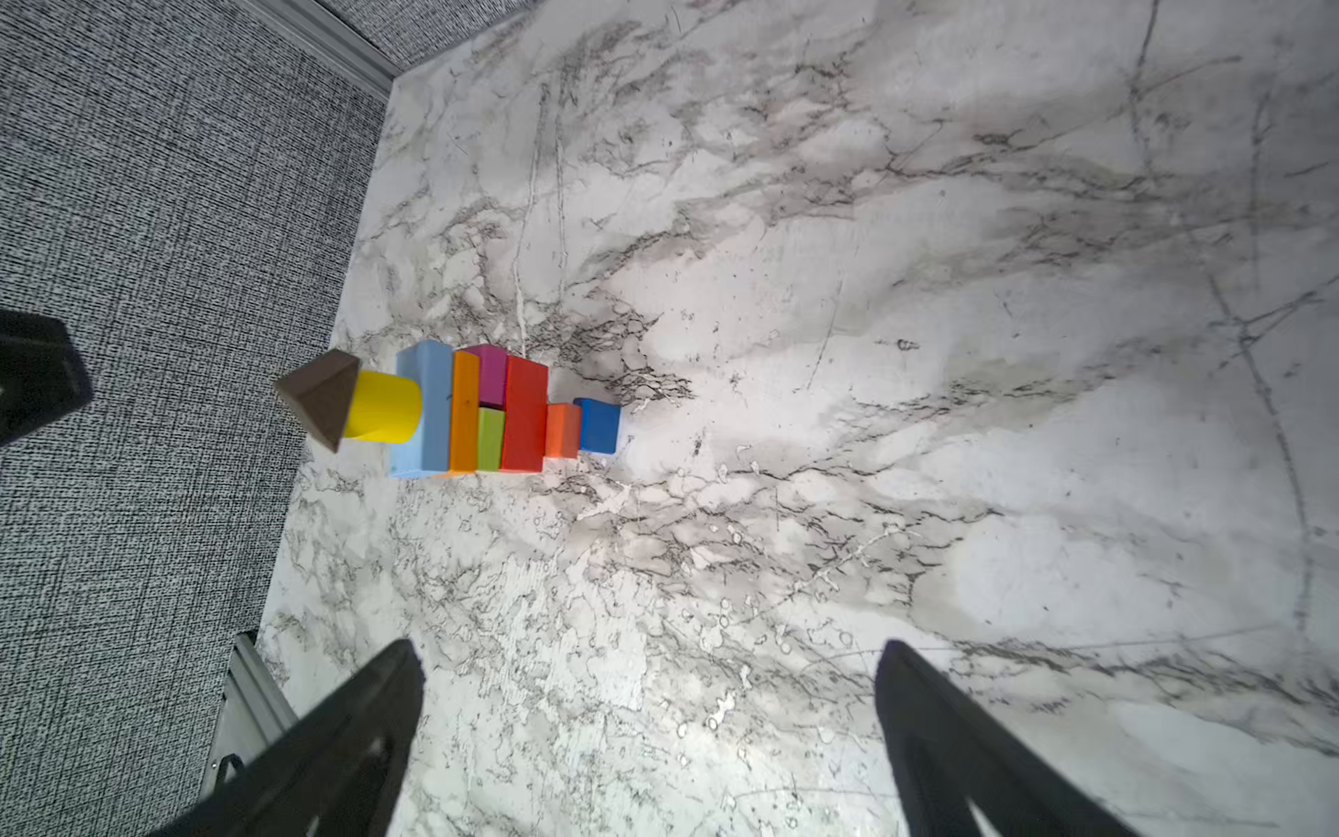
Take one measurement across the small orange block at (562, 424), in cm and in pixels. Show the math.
True size ≈ 3.1 cm
Opposite edges: (560, 459), (564, 403)
Size in the image = √((564 − 560)² + (459 − 403)²) = 56 px
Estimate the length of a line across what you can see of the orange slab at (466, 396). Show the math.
True size ≈ 5.7 cm
Opposite edges: (462, 473), (469, 353)
Size in the image = √((469 − 462)² + (473 − 353)²) = 120 px
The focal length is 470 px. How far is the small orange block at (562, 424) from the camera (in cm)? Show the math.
Distance from the camera = focal length × true size / size in the image = 470 × 3.1 / 56 = 26.0 cm
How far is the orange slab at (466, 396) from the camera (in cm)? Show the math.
Distance from the camera = focal length × true size / size in the image = 470 × 5.7 / 120 = 22.3 cm
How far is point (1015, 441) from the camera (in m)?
0.187
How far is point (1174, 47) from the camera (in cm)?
17.8
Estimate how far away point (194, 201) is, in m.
0.539
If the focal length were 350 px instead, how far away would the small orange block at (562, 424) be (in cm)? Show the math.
Distance from the camera = focal length × true size / size in the image = 350 × 3.1 / 56 = 19.4 cm
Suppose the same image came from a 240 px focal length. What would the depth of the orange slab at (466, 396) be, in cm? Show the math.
Distance from the camera = focal length × true size / size in the image = 240 × 5.7 / 120 = 11.4 cm
